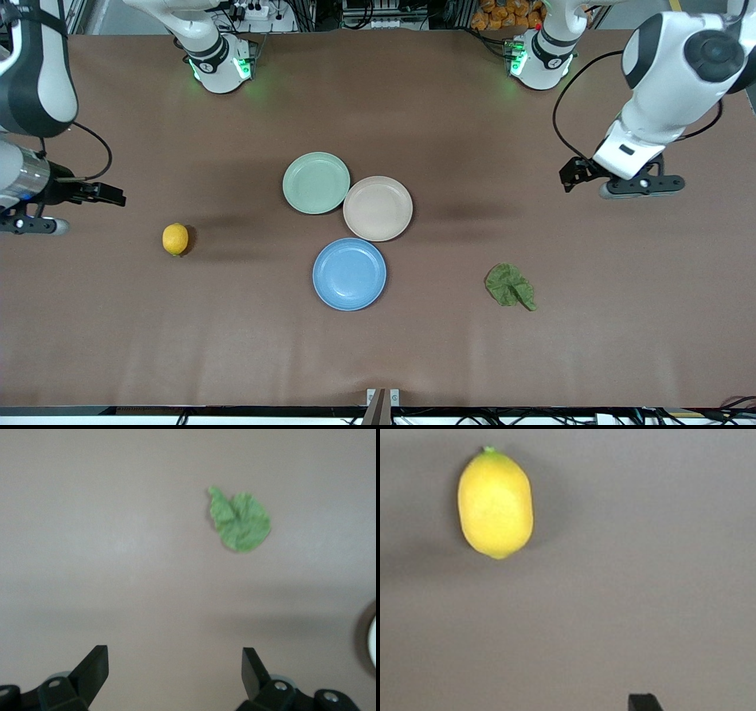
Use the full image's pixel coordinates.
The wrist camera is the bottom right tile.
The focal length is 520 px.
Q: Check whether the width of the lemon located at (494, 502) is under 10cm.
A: yes
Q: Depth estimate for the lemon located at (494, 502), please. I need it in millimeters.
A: 406mm.
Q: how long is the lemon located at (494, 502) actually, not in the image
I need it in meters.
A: My estimate is 0.092m.
